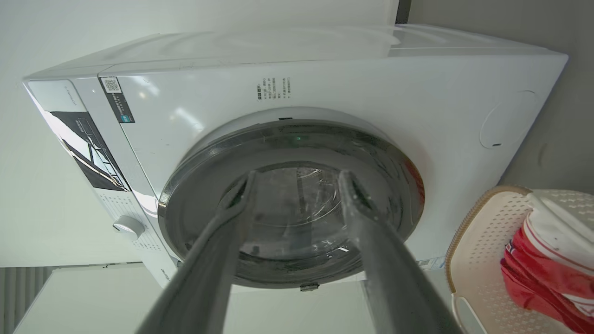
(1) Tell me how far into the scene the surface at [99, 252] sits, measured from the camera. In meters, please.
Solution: Around 1.355m.
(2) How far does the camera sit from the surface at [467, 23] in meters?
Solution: Around 0.573m.
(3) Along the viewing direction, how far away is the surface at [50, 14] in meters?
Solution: Around 0.695m.
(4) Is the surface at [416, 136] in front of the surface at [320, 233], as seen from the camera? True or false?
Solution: True.
